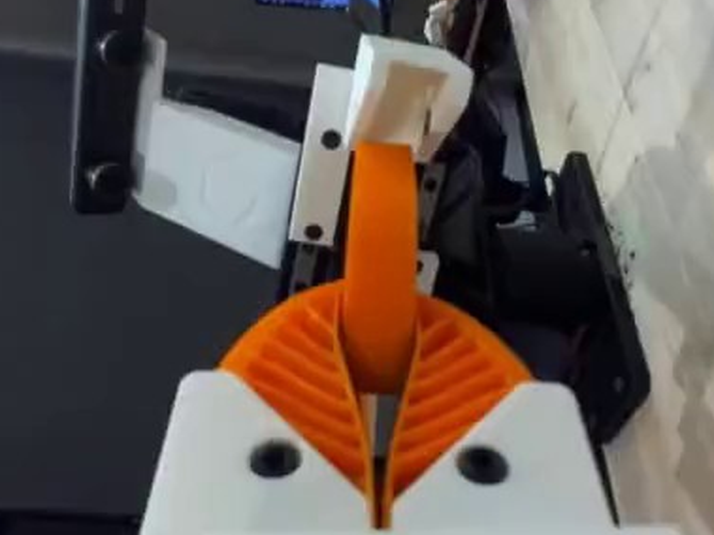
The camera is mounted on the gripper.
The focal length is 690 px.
Measured from the camera, the surface at 217,46 is 331 cm away.
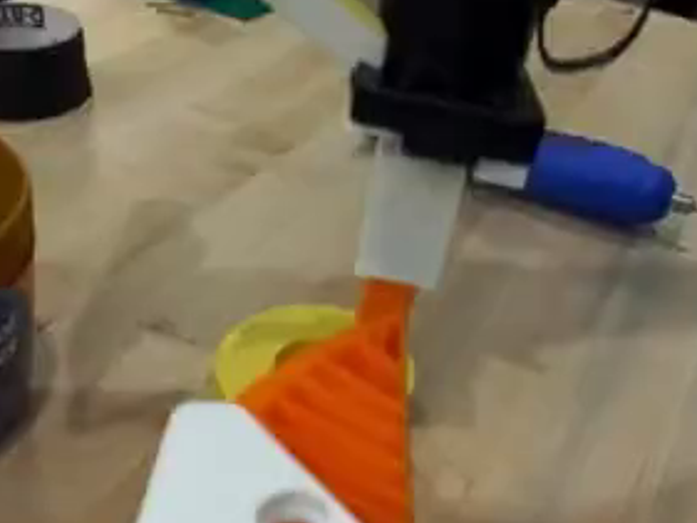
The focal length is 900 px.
Measured from the camera, the surface at 48,430 is 38 cm away.
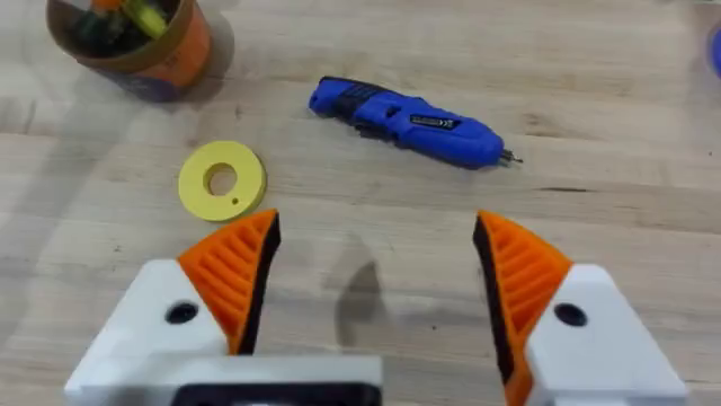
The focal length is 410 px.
Measured from the camera, the surface at 89,64 is 39 cm away.
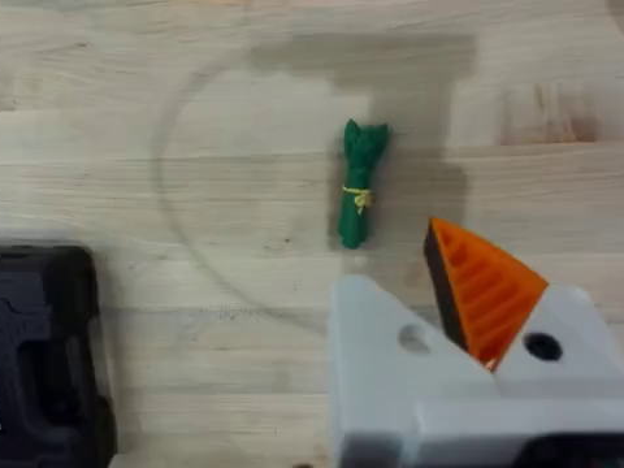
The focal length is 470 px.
Measured from the camera, the surface at 330,104 is 40 cm away.
